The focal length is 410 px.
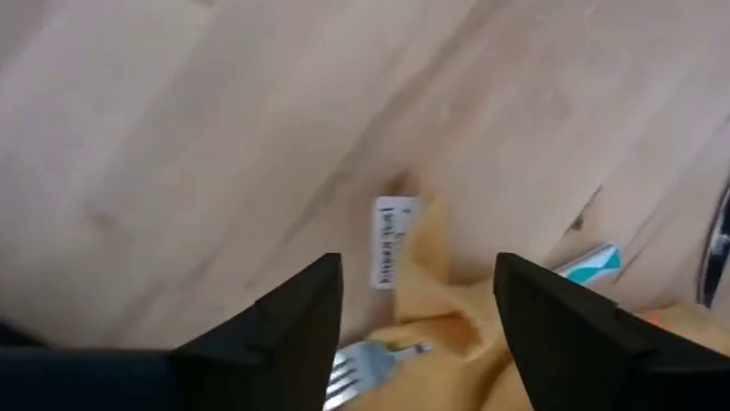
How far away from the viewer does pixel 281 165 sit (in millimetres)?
197

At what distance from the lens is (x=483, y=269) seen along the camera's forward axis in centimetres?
23.2

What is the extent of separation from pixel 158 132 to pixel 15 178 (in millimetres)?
60

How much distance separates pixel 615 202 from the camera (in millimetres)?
248

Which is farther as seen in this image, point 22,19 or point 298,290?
point 22,19

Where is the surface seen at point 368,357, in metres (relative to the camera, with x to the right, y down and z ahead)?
(0.002, 0.080, 0.217)

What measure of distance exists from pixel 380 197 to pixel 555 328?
14.4cm

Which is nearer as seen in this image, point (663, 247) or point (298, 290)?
point (298, 290)

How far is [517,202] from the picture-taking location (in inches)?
9.11

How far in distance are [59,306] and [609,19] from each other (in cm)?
32.0

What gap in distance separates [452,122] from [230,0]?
12.2 cm

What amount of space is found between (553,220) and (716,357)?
0.194 m

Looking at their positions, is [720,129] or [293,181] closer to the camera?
[293,181]

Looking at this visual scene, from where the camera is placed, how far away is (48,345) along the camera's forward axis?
18.3cm

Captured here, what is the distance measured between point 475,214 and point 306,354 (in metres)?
0.172

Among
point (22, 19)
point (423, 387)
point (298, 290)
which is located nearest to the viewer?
point (298, 290)

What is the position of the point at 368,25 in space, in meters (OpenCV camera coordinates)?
(0.002, -0.088, 0.199)

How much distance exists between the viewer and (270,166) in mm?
196

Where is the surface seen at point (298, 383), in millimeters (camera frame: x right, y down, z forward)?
(-11, 29, 67)

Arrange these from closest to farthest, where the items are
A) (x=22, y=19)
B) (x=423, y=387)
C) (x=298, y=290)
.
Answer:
(x=298, y=290) → (x=22, y=19) → (x=423, y=387)

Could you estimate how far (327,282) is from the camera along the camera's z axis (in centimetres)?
8.4

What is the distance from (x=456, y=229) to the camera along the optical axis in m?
0.224

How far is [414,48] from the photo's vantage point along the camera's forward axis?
20.6cm
